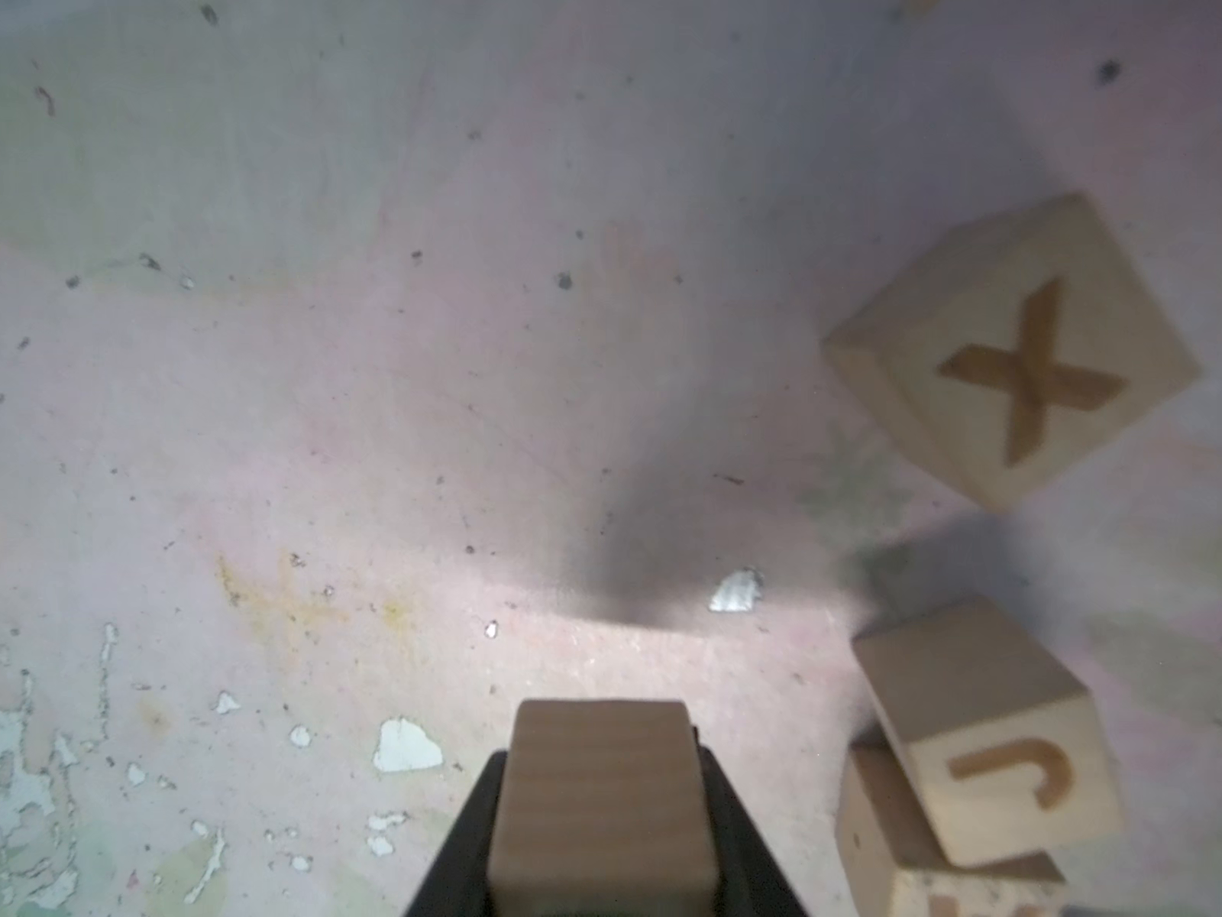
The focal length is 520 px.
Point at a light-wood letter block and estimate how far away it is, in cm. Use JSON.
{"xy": [604, 832], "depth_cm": 7.0}
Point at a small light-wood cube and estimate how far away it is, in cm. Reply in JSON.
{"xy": [990, 724], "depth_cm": 8.7}
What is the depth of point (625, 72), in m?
0.093
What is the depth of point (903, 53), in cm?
8.6
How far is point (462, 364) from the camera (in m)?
0.112
